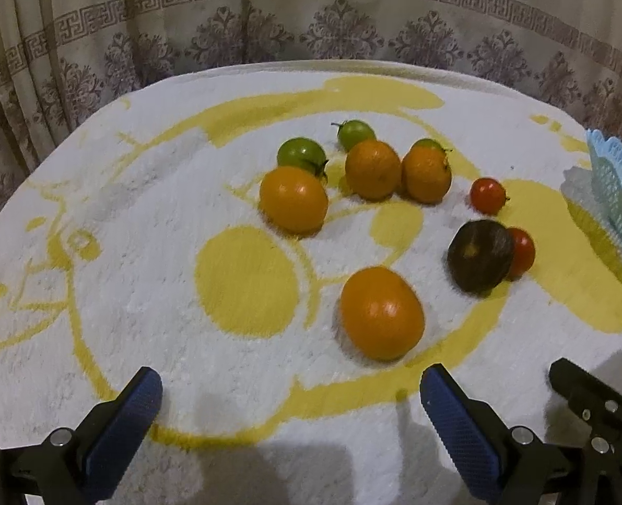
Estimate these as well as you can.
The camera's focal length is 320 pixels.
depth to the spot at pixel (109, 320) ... 14.4 cm
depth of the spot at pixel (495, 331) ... 14.7 cm
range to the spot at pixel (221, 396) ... 12.4 cm
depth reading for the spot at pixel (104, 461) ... 5.7 cm
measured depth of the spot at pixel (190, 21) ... 40.3 cm
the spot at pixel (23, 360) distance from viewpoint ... 12.0 cm
